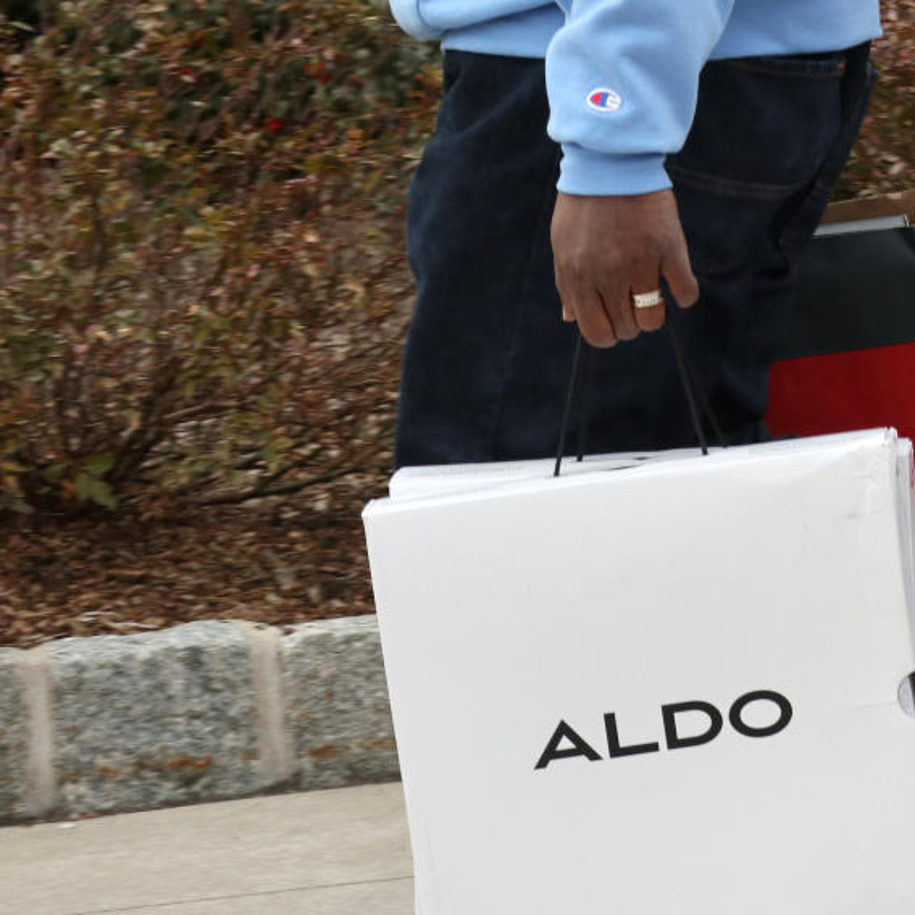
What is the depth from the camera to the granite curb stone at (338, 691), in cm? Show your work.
Edges: (325, 620), (347, 786)
Actual size across the line of sight ≈ 27.5 cm
Size in pixels = √((347 - 325)² + (786 - 620)²) = 167 px
Focal length ≈ 5010 px
Depth = focal length · actual size / size in pixels = 5010 · 27.5 / 167 = 825.0 cm
